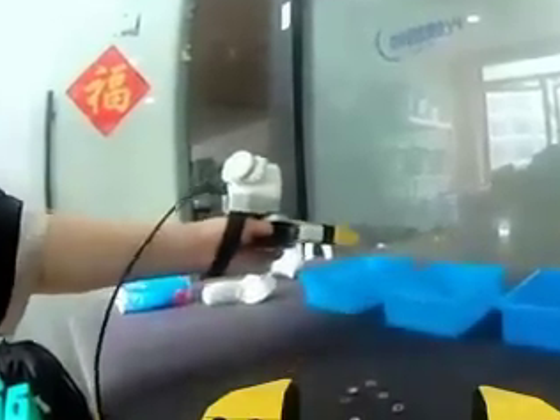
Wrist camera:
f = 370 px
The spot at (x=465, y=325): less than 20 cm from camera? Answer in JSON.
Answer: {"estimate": false}
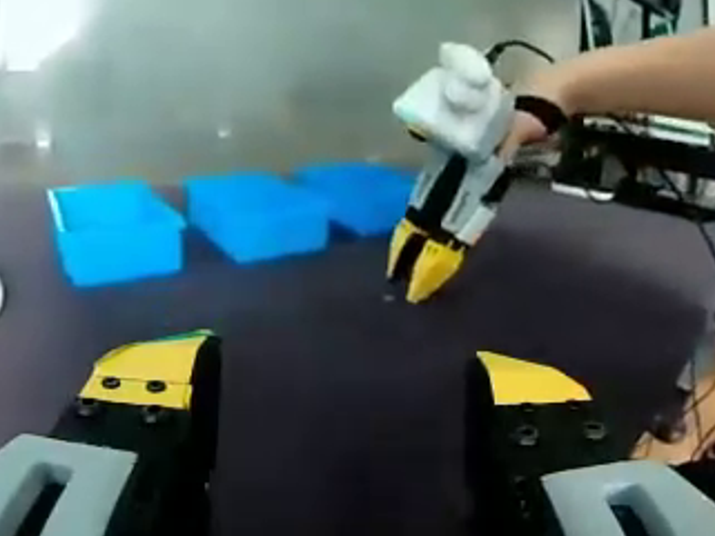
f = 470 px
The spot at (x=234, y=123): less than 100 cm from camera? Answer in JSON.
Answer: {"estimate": true}
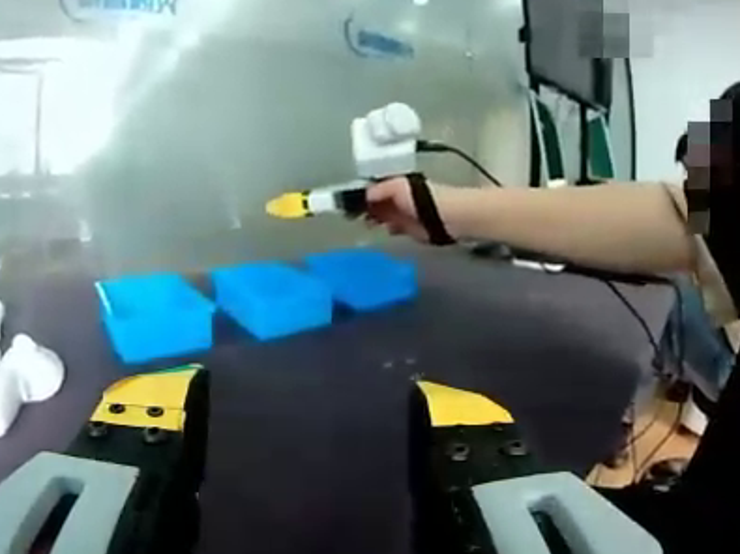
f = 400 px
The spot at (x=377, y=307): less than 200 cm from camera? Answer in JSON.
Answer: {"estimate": true}
